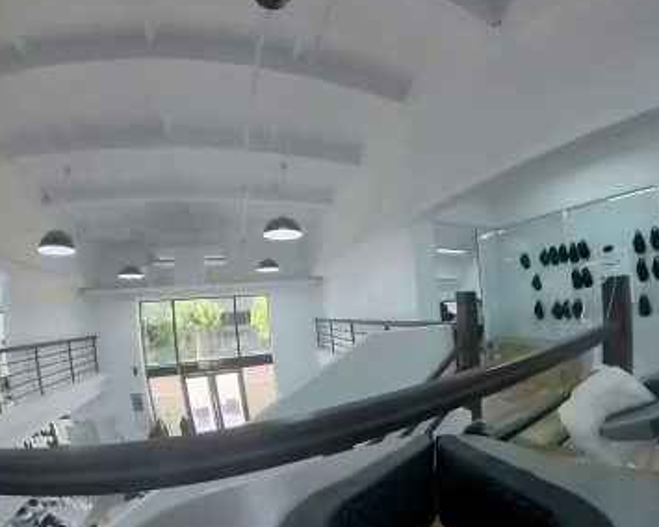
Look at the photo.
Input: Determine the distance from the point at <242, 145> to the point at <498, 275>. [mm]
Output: Just about 4147mm.
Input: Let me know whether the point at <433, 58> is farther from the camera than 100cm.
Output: Yes.
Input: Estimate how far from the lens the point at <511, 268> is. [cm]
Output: I'd estimate 352.6cm.
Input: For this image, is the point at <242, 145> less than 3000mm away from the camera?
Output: No.
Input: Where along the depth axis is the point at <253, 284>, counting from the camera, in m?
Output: Estimated at 6.433m.
